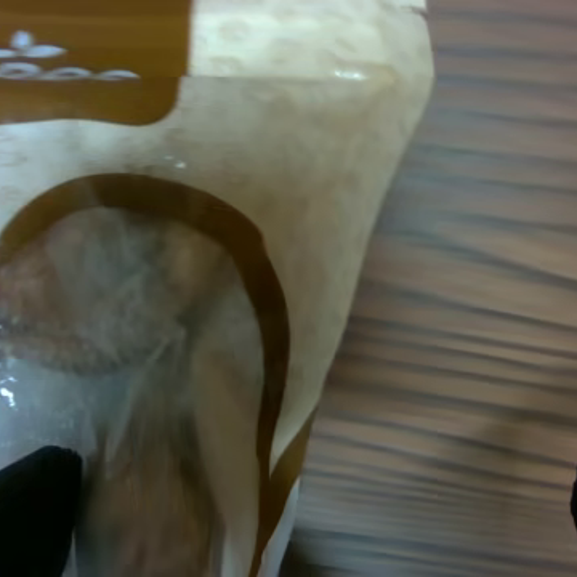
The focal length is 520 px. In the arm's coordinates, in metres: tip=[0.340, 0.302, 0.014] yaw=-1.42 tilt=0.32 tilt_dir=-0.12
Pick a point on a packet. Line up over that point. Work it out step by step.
Packet: pixel (108, 165)
Where the gripper would land: (322, 434)
Error right in the image ≈ -0.042 m
Error up in the image ≈ 0.057 m
Image right, in the arm's axes = (cos(yaw), sin(yaw)) = (cos(-1.42), sin(-1.42)) = (0.150, -0.989)
Image up, in the arm's axes = (-sin(yaw), cos(yaw)) = (0.989, 0.150)
Move = error right * image right + error up * image up = -0.042 * (0.150, -0.989) + 0.057 * (0.989, 0.150) = (0.050, 0.050) m
New position = tip + move = (0.340, 0.302) + (0.050, 0.050) = (0.390, 0.352) m
Distance to move = sqrt(0.050^2 + 0.050^2) = 0.071 m
Already lined up (within 0.02 m)? 0.071 >= 0.02, so no
